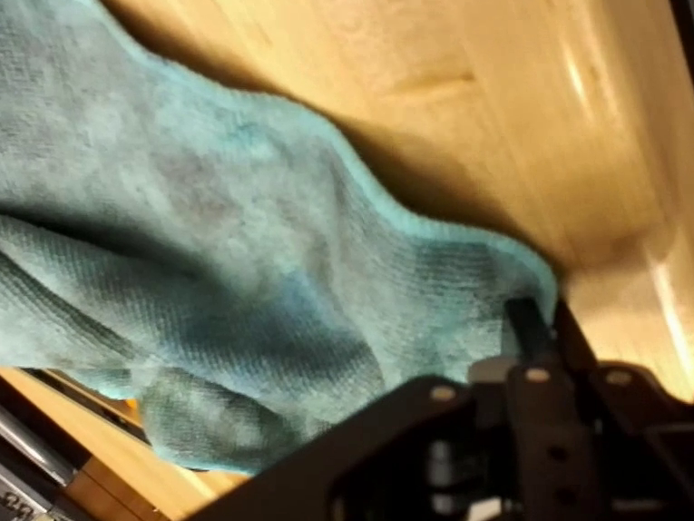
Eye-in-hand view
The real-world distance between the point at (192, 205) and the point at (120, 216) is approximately 39 mm.
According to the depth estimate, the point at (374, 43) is 132 mm from the camera.
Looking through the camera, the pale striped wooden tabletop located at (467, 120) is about 133 mm away.
